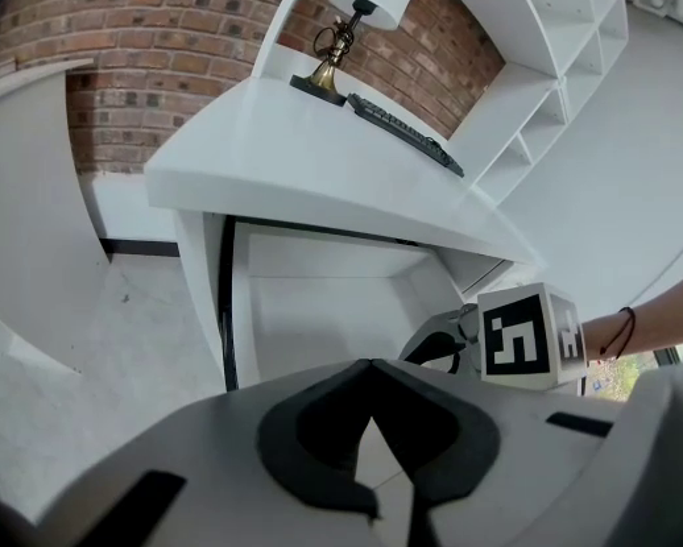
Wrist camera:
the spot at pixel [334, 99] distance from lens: 32.9 cm
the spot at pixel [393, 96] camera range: 53.5 cm
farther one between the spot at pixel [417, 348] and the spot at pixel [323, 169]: The spot at pixel [417, 348]
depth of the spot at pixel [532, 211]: 69.2 cm
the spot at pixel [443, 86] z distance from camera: 50.9 cm
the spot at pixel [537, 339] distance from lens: 9.3 cm
